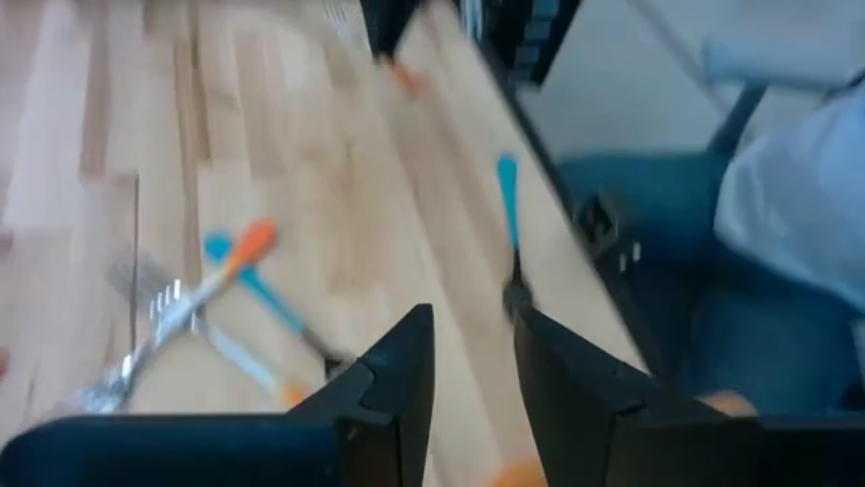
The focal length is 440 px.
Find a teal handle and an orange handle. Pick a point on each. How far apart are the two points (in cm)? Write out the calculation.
Teal handle: pixel (218, 241), depth ≈ 34.3 cm
Orange handle: pixel (257, 242), depth ≈ 34.3 cm
Offset across the image ≈ 3.1 cm
Depth offset = 34.3 − 34.3 = 0.0 cm
Straight-line distance = √(offset across the image² + depth offset²) = √(3.1² + 0.0²) = 3.1 cm
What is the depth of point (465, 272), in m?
0.369
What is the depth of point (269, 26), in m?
0.490
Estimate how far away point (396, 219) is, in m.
0.384
